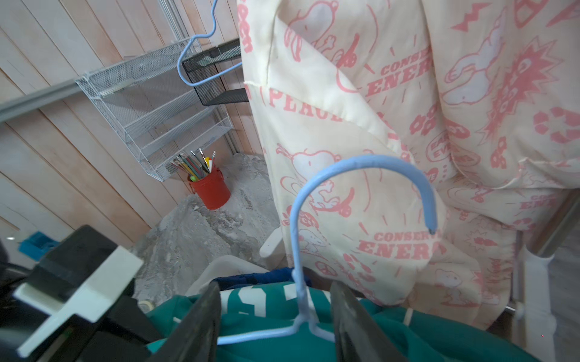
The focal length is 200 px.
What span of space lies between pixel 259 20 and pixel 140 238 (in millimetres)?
784

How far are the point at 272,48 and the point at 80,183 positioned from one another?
755 millimetres

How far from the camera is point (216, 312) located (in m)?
0.087

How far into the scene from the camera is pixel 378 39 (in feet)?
0.414

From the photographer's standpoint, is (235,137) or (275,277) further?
(235,137)

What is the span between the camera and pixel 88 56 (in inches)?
21.91

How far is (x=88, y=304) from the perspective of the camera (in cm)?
11.9

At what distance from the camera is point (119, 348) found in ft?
0.506

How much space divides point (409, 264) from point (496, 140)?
0.152 meters

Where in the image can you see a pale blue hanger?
(297, 226)

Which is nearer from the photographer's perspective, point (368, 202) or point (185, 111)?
point (368, 202)

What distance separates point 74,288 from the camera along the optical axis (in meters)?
0.119

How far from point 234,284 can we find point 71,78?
0.663 metres

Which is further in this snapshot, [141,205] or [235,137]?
[235,137]

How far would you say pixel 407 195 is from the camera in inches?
5.24

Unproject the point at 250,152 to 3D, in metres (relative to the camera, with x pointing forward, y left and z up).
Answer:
(0.908, 0.125, 0.107)

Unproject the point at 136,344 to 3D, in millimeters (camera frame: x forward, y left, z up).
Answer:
(163, 114, -125)

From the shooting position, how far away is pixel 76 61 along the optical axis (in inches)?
21.28
